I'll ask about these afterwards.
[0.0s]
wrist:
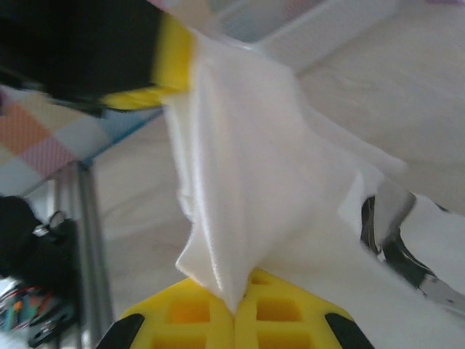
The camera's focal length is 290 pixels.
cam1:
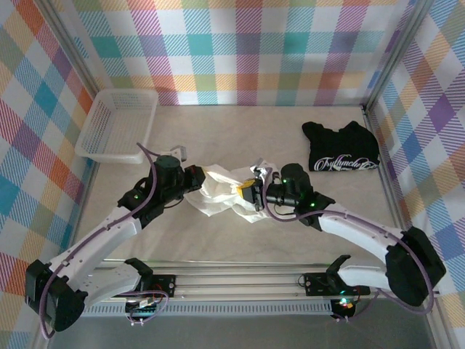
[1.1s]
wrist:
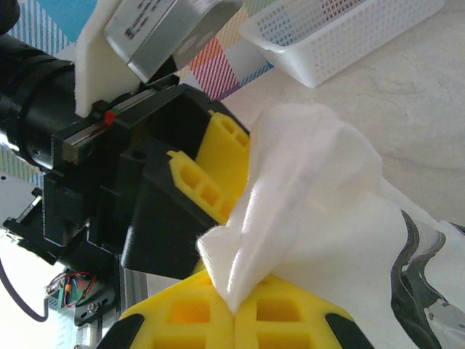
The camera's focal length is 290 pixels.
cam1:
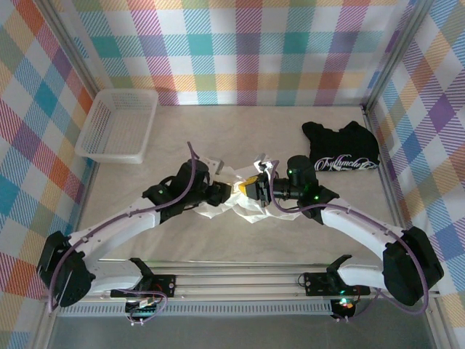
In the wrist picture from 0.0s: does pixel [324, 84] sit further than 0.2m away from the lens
yes
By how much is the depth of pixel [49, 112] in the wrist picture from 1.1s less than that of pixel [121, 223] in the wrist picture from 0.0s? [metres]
0.31m
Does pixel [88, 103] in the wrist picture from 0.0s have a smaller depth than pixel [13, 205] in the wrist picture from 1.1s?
yes
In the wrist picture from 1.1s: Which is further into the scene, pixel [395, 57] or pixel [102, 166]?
pixel [395, 57]
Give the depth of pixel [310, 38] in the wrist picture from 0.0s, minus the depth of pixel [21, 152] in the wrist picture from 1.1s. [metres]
0.32m
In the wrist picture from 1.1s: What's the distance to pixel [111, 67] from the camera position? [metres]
0.12m
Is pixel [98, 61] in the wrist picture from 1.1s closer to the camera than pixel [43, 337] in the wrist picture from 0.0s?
yes
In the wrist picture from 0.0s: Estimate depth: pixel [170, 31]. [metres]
0.14m
